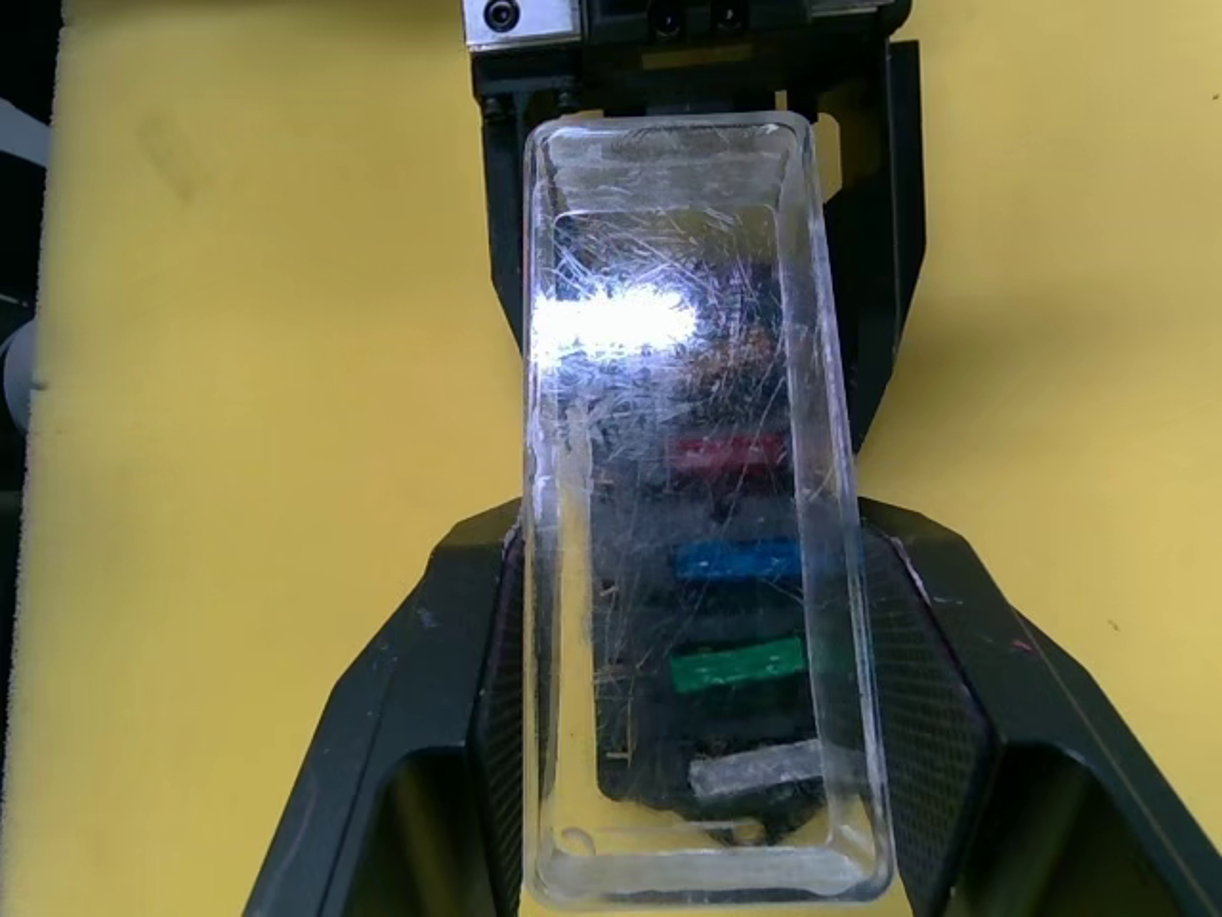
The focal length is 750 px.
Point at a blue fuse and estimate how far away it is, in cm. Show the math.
Position in the image: (707, 562)
Edges: (674, 564), (800, 558)
Size in pixels = sqrt((800 - 674)**2 + (564 - 558)**2) = 126 px
True size ~ 1.5 cm
Depth = focal length * true size / size in pixels = 750 * 1.5 / 126 = 8.9 cm
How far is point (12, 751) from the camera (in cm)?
14.7
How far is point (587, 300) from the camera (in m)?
0.100
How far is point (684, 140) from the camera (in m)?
0.101
